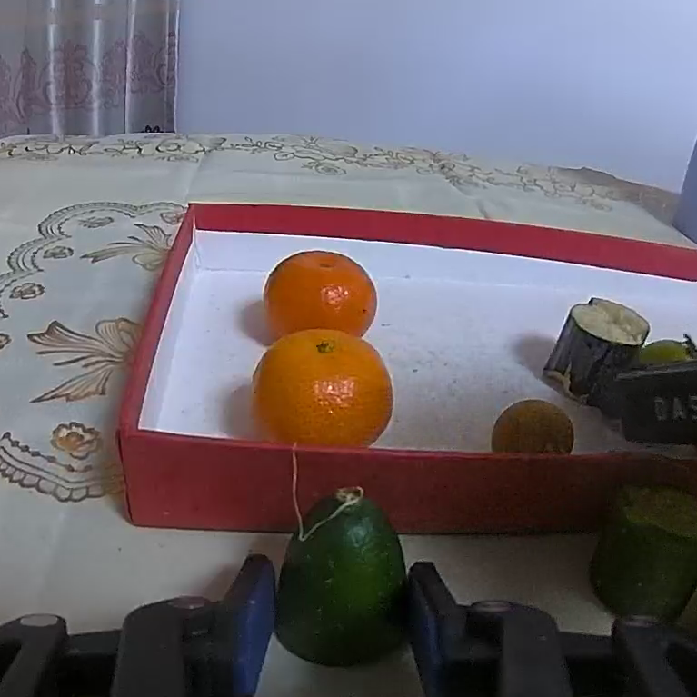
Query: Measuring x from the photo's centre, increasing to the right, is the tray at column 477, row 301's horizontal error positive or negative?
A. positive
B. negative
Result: A.
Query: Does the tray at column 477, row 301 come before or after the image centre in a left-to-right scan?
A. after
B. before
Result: A.
